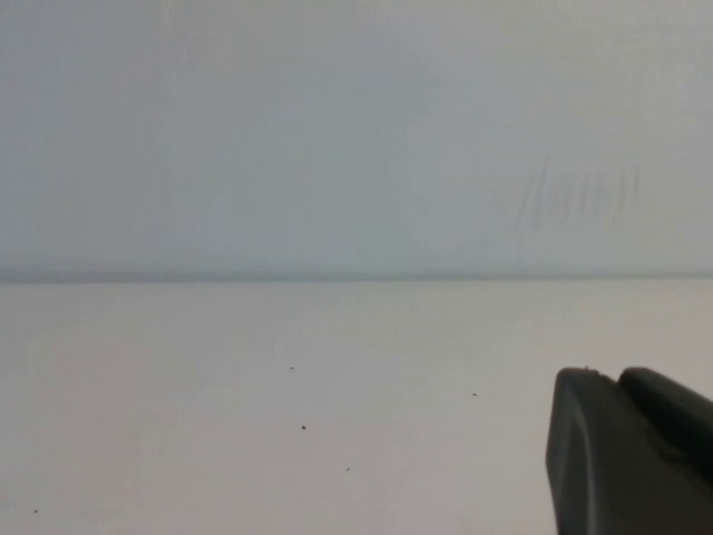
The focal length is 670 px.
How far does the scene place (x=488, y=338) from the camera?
610mm

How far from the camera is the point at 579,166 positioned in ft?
2.326

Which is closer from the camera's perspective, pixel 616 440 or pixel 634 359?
pixel 616 440

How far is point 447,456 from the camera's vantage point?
436 mm

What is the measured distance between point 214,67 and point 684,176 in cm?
49.8

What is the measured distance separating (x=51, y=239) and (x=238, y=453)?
0.413m

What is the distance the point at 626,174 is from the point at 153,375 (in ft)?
1.690

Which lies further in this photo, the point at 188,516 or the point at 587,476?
the point at 188,516

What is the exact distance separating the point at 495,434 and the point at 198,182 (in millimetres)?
410

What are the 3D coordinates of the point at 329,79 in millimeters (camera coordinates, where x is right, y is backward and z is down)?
(-23, -662, -193)

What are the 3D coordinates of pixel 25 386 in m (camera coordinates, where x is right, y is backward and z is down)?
(-0.257, -0.533, 0.086)

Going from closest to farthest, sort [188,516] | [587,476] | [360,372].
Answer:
1. [587,476]
2. [188,516]
3. [360,372]

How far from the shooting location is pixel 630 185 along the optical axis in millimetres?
719

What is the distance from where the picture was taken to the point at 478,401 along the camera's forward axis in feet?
1.641

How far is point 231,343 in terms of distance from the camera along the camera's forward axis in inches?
23.73

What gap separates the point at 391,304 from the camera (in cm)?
68.7

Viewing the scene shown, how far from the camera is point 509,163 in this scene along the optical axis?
0.705 meters
